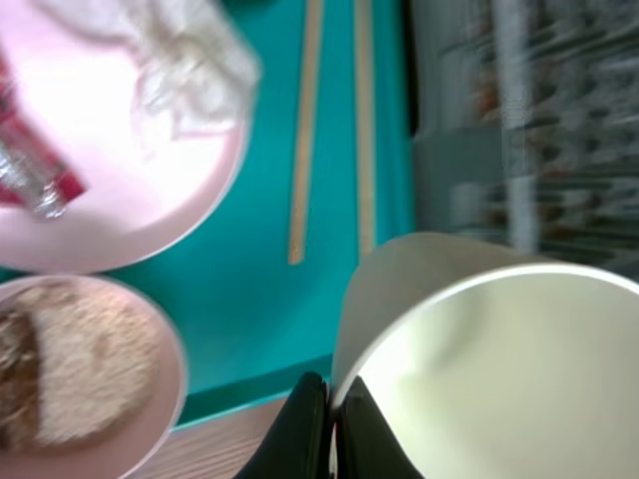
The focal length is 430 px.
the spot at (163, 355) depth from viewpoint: 10.0in
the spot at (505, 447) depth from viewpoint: 5.3in
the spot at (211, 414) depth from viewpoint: 11.3in
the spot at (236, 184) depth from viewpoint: 11.1in
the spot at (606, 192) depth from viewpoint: 15.9in
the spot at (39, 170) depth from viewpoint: 8.7in
